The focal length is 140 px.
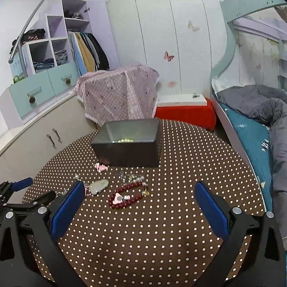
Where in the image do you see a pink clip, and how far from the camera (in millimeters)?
(100, 167), 303 millimeters

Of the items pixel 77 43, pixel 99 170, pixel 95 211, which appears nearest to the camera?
pixel 95 211

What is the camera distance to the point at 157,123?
299 millimetres

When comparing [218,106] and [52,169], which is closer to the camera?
[52,169]

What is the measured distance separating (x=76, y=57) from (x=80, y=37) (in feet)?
0.826

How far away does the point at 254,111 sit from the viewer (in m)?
0.801

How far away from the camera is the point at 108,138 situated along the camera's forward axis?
0.914ft

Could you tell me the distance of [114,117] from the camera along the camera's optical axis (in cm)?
112.8

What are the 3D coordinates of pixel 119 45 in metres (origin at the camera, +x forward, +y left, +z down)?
(1.336, 0.276, -1.208)

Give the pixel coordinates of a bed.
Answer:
(272, 132)

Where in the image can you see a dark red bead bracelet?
(128, 195)

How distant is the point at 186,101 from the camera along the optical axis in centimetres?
136.6

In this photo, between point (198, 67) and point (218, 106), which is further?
point (198, 67)

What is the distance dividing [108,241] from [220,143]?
0.324 m

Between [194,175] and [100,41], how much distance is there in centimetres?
175.6

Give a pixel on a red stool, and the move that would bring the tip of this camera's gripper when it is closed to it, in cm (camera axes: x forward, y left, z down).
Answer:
(185, 112), offset (124.8, -45.2, -36.5)

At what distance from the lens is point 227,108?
1.041m

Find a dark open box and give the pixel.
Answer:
(128,143)

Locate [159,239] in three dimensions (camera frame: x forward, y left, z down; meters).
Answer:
(0.163, -0.024, 0.141)

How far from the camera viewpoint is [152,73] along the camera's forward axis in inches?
52.16

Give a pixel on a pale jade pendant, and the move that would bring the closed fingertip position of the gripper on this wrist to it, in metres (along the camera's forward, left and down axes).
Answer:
[99,186], offset (0.125, 0.084, 0.050)

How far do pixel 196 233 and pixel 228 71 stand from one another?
68.81 inches

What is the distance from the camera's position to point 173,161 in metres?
0.292
